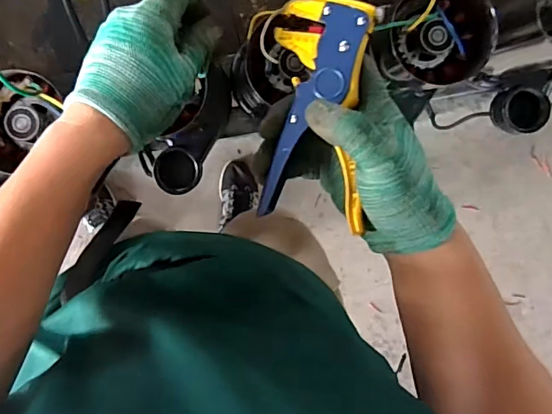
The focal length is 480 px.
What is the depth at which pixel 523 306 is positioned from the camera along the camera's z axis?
1.536m

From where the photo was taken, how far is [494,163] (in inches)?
55.60

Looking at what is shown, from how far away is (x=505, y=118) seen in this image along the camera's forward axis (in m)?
0.572

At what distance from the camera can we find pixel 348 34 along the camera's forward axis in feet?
1.103

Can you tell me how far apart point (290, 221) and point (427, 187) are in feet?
1.166

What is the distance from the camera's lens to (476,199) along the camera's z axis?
145.6 cm

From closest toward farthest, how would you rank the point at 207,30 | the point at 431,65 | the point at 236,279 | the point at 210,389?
the point at 210,389 → the point at 207,30 → the point at 236,279 → the point at 431,65

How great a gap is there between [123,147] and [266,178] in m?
0.111

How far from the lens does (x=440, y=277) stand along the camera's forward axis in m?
0.365

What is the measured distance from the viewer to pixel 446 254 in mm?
361

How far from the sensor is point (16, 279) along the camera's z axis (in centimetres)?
30.3

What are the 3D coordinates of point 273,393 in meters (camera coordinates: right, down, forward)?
(-0.002, 0.098, 0.268)

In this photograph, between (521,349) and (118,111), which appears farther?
(521,349)

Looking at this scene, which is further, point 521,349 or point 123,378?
point 521,349

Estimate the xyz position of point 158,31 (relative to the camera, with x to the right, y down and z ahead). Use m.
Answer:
(-0.080, -0.119, 0.312)

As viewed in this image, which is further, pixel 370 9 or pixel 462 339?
pixel 462 339

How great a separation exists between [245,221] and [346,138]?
0.337 m

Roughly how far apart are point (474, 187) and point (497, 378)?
3.814ft

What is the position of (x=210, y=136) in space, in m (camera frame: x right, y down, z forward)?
(-0.078, -0.083, 0.558)

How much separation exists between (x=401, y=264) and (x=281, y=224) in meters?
0.292

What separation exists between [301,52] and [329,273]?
0.330 metres

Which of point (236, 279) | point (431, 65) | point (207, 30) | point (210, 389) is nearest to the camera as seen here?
point (210, 389)

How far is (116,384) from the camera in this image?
0.976 feet
